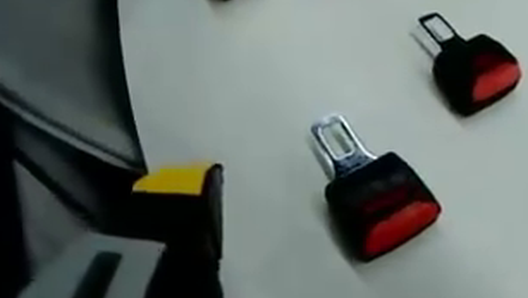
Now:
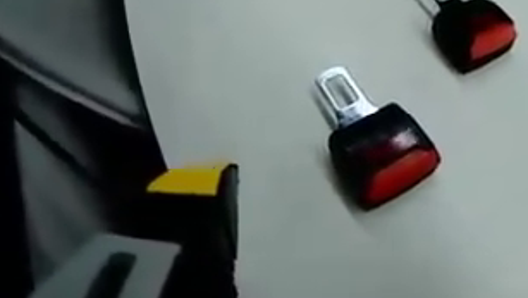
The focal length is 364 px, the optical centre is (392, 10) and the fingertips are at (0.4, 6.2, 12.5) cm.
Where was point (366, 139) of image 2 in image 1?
[364, 190]
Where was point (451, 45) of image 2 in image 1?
[453, 88]
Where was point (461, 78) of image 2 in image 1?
[464, 121]
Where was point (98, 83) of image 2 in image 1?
[95, 129]
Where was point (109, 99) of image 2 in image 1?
[105, 144]
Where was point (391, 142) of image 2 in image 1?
[390, 193]
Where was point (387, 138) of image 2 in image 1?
[386, 189]
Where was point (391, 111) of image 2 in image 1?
[389, 160]
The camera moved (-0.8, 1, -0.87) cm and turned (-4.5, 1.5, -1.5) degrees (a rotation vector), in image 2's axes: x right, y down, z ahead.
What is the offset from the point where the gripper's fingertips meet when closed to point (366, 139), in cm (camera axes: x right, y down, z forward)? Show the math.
Match in image 1: (364, 190)
Lens distortion: too large to triangulate
Estimated depth ≈ 18.7 cm
Right of the camera ≈ -1.4 cm
Down from the camera ≈ 6.9 cm
Offset = (right, down, depth) − fingertips = (-1.4, 6.9, 18.7) − (0.4, 6.2, 12.5) = (-1.8, 0.7, 6.2) cm
Would closing now pinch that exact spot? no
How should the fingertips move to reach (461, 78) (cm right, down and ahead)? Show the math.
Match in image 1: (464, 121)
Lens distortion: too large to triangulate
Estimated depth ≈ 25.3 cm
Right of the camera ≈ 5.0 cm
Down from the camera ≈ 4.8 cm
Offset = (right, down, depth) − fingertips = (5.0, 4.8, 25.3) − (0.4, 6.2, 12.5) = (4.6, -1.4, 12.8) cm
Would closing now pinch that exact spot? no
